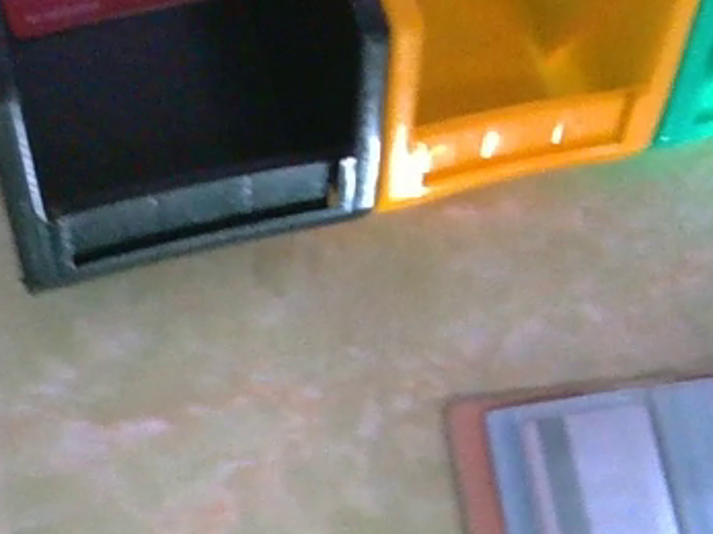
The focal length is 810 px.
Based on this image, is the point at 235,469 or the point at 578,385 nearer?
the point at 235,469

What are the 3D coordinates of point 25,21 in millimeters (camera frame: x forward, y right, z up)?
(284, -120, 90)

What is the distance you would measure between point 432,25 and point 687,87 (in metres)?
0.099

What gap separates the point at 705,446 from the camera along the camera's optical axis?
12.88 inches

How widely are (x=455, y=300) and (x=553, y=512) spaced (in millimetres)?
85

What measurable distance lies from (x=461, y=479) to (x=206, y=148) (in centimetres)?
15.2

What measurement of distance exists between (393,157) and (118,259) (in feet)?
0.314

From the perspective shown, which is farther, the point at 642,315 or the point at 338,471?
the point at 642,315

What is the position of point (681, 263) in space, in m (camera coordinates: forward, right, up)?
(0.365, 0.136, 0.001)

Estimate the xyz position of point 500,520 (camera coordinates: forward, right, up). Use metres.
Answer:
(0.297, 0.051, -0.092)

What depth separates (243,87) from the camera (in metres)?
0.307

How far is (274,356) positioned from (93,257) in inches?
3.08

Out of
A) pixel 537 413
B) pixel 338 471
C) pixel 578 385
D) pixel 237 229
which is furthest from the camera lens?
pixel 578 385

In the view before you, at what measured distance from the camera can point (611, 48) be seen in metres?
0.329

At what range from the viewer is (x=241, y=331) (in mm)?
287

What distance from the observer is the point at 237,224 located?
263 millimetres

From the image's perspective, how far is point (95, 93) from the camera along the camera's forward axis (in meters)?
0.286

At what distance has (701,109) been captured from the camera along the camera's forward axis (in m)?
0.338

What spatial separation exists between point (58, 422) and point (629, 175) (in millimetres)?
258

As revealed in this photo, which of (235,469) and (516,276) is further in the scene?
(516,276)

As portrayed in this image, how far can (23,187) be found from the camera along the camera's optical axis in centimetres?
21.5

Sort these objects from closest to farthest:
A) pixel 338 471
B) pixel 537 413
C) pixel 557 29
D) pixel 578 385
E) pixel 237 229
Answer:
1. pixel 237 229
2. pixel 338 471
3. pixel 537 413
4. pixel 578 385
5. pixel 557 29

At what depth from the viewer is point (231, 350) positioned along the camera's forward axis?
0.283 meters
